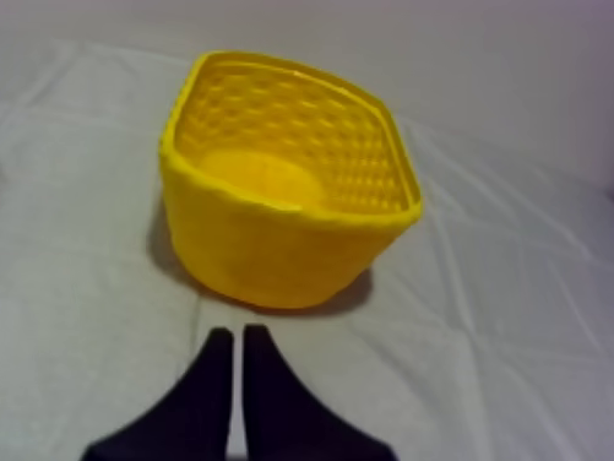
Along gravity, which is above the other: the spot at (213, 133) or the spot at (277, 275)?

The spot at (277, 275)

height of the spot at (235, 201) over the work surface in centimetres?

Approx. 10.3 centimeters

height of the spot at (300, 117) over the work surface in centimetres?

Approx. 5.2 centimeters

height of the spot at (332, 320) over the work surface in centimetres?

Approx. 0.0 centimeters

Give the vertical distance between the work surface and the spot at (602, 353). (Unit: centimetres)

Approx. 0.0 centimeters

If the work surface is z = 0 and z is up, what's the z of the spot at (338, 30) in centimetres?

Approx. 9.0 centimeters

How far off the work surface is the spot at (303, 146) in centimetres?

Approx. 2.5 centimeters

